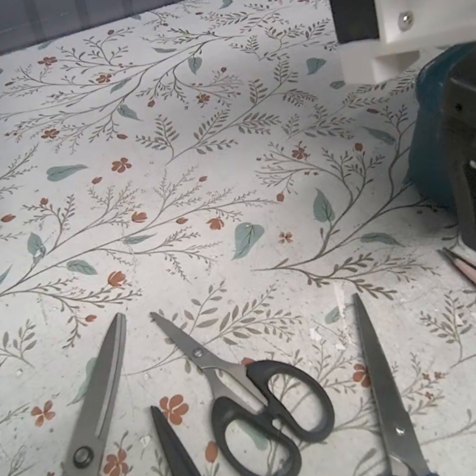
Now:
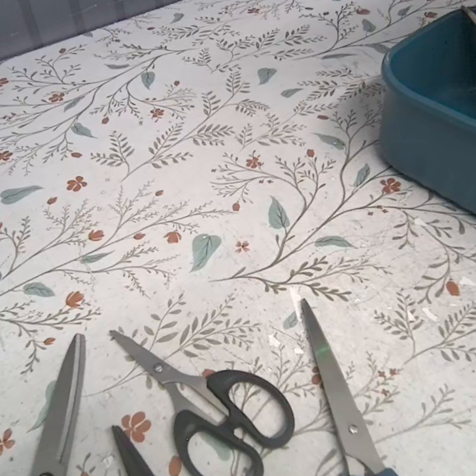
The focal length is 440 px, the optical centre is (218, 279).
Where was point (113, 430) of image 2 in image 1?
[151, 411]
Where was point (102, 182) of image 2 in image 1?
[146, 165]
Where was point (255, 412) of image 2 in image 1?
[294, 404]
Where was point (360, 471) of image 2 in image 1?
[404, 473]
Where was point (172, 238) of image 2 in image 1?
[214, 224]
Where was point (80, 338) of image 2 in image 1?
[121, 317]
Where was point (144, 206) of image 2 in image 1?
[187, 191]
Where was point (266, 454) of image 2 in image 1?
[304, 447]
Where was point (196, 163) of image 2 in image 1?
[241, 150]
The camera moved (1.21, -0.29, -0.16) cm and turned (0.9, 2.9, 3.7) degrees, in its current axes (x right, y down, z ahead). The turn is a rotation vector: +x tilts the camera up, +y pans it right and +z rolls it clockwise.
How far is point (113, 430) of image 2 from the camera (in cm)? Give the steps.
In image 1: (151, 411)
Lens distortion: small, but non-square pixels can throw off triangulation
Estimated depth: about 22.1 cm
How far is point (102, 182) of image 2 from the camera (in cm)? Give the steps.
In image 1: (146, 165)
Lens distortion: small, but non-square pixels can throw off triangulation
Estimated depth: about 35.0 cm
